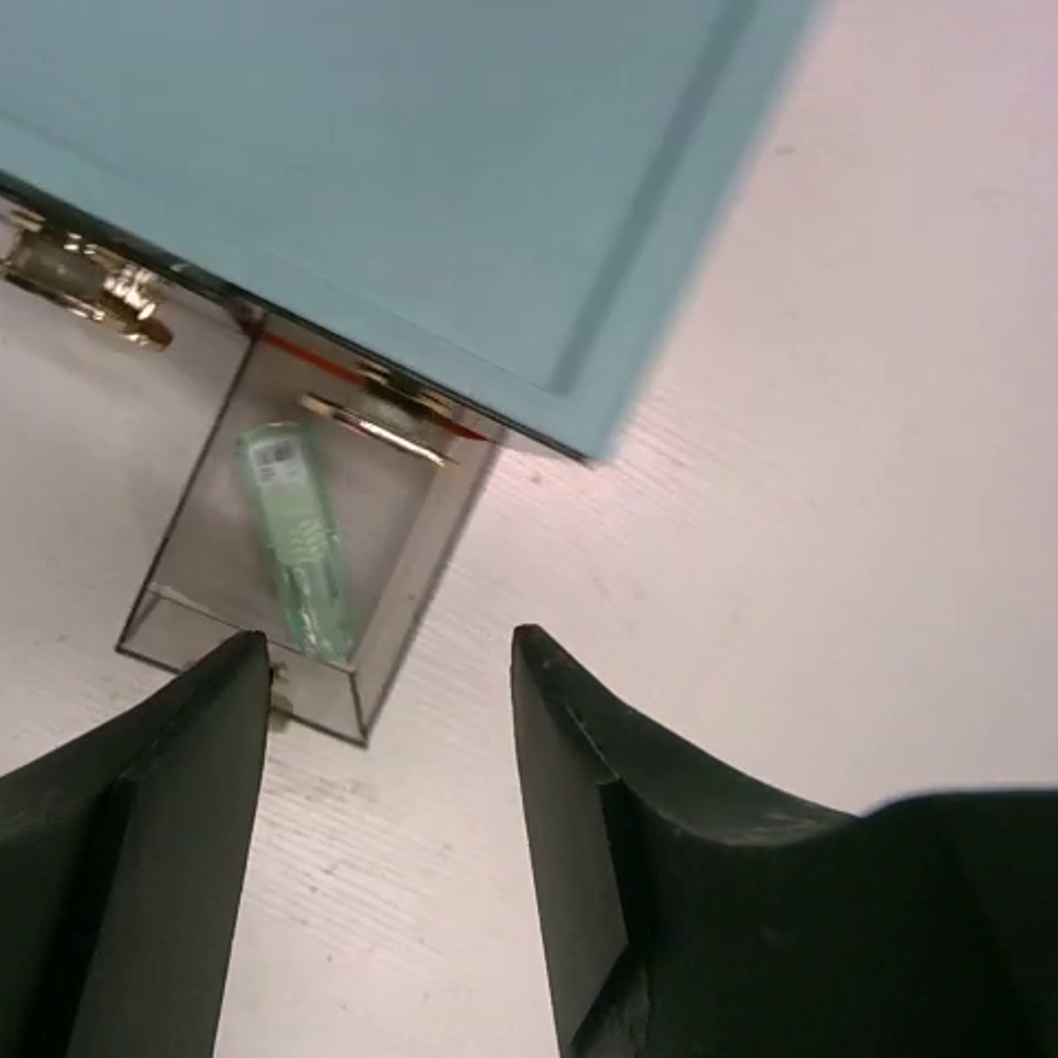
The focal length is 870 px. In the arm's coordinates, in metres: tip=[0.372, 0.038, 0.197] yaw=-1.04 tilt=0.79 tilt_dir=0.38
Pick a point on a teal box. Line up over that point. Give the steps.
Teal box: pixel (329, 155)
Where the gripper would land: (338, 546)
Offset right in the picture ≈ -0.007 m
Offset up in the picture ≈ 0.090 m
Picture right, in the arm's axes = (cos(yaw), sin(yaw)) = (cos(-1.04), sin(-1.04)) = (0.506, -0.862)
Picture up, in the arm's axes = (-sin(yaw), cos(yaw)) = (0.862, 0.506)
Move = offset right * picture right + offset up * picture up = -0.007 * (0.506, -0.862) + 0.090 * (0.862, 0.506) = (0.074, 0.052) m
Goal = tip + move = (0.372, 0.038) + (0.074, 0.052) = (0.446, 0.090) m
Length of the move = sqrt(0.074^2 + 0.052^2) = 0.090 m
Lined up before moving (within 0.02 m)? 0.090 >= 0.02, so no
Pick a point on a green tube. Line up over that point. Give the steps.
Green tube: pixel (296, 541)
Where the gripper would land: (338, 546)
Offset right in the picture ≈ -0.015 m
Offset up in the picture ≈ 0.003 m
Picture right, in the arm's axes = (cos(yaw), sin(yaw)) = (cos(-1.04), sin(-1.04)) = (0.506, -0.862)
Picture up, in the arm's axes = (-sin(yaw), cos(yaw)) = (0.862, 0.506)
Move = offset right * picture right + offset up * picture up = -0.015 * (0.506, -0.862) + 0.003 * (0.862, 0.506) = (-0.005, 0.014) m
Goal = tip + move = (0.372, 0.038) + (-0.005, 0.014) = (0.367, 0.052) m
Length of the move = sqrt((-0.005)^2 + 0.014^2) = 0.015 m
Lined up before moving (within 0.02 m)? 0.015 < 0.02, so yes
